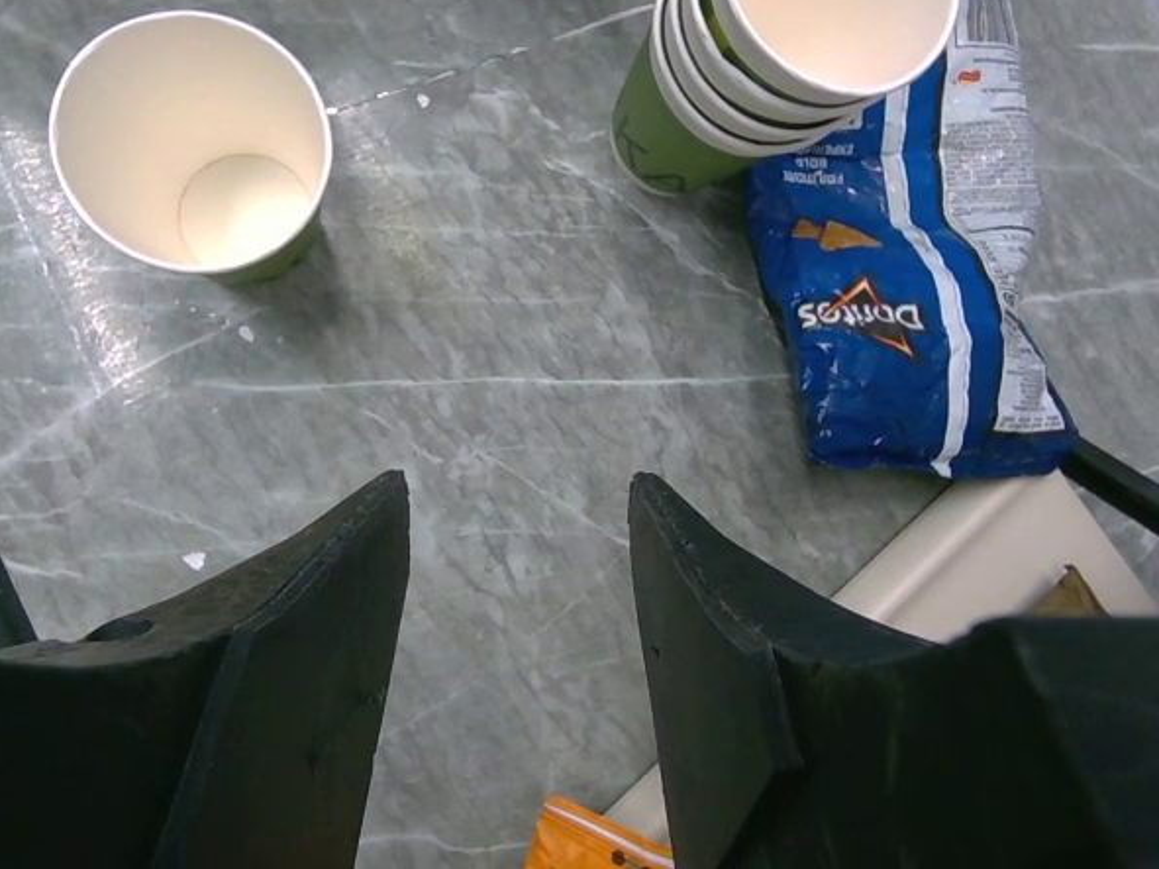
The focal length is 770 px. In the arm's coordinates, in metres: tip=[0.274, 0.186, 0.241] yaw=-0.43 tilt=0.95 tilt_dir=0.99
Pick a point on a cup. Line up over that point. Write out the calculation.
Cup: at (834, 14)
Going straight down, the gripper lands at: (443, 459)
Error right in the image ~ 0.116 m
Error up in the image ~ 0.148 m
Image right, in the arm's axes = (cos(yaw), sin(yaw)) = (cos(-0.43), sin(-0.43)) = (0.909, -0.417)
Image up, in the arm's axes = (-sin(yaw), cos(yaw)) = (0.417, 0.909)
Move = error right * image right + error up * image up = 0.116 * (0.909, -0.417) + 0.148 * (0.417, 0.909) = (0.167, 0.086) m
Goal = tip + move = (0.274, 0.186) + (0.167, 0.086) = (0.441, 0.272) m
Distance to move = sqrt(0.167**2 + 0.086**2) = 0.188 m
Lined up to begin with (within 0.02 m)? 0.188 >= 0.02, so no
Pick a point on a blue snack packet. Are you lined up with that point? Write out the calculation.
Blue snack packet: at (891, 230)
Going straight down, the gripper lands at: (443, 459)
Error right in the image ~ 0.224 m
Error up in the image ~ 0.116 m
Image right, in the arm's axes = (cos(yaw), sin(yaw)) = (cos(-0.43), sin(-0.43)) = (0.909, -0.417)
Image up, in the arm's axes = (-sin(yaw), cos(yaw)) = (0.417, 0.909)
Move = error right * image right + error up * image up = 0.224 * (0.909, -0.417) + 0.116 * (0.417, 0.909) = (0.252, 0.012) m
Goal = tip + move = (0.274, 0.186) + (0.252, 0.012) = (0.526, 0.198) m
Distance to move = sqrt(0.252**2 + 0.012**2) = 0.252 m
Lined up (within 0.02 m)? 0.252 >= 0.02, so no
